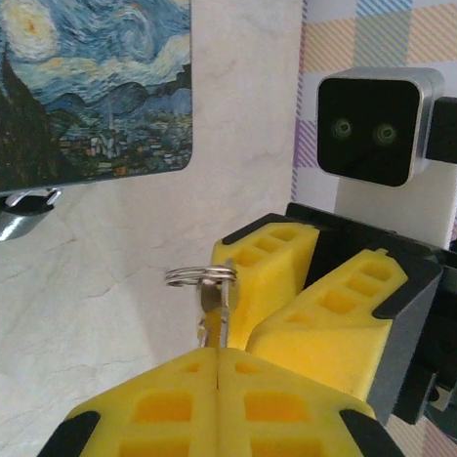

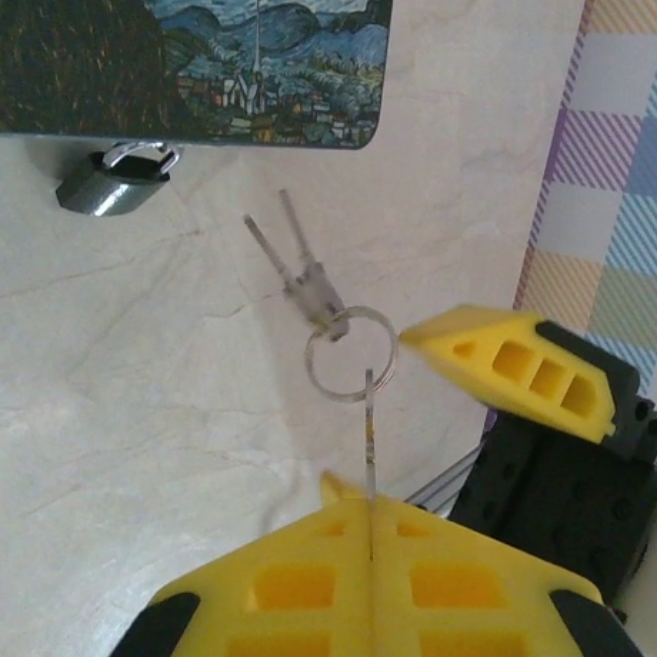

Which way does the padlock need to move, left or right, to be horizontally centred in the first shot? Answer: Right.
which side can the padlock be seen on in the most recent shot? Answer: Left.
